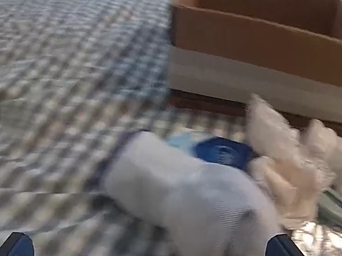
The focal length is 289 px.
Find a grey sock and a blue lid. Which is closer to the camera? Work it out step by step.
Grey sock: pixel (184, 199), depth: about 14.1 cm
Blue lid: pixel (221, 150), depth: about 22.2 cm
Comparison: 14.1 < 22.2
Answer: grey sock
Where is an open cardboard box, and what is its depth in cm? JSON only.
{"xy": [272, 40], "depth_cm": 21.8}
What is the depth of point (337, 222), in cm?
18.5
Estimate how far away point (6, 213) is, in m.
0.180
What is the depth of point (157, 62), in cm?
35.8
